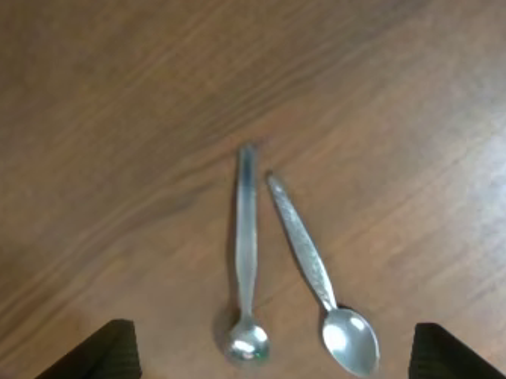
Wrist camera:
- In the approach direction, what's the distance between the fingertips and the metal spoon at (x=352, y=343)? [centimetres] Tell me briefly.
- About 14.9cm, forward only.
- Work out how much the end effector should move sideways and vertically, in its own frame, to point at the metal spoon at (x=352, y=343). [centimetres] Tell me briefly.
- You'd move 4.9cm right and 14.5cm down.
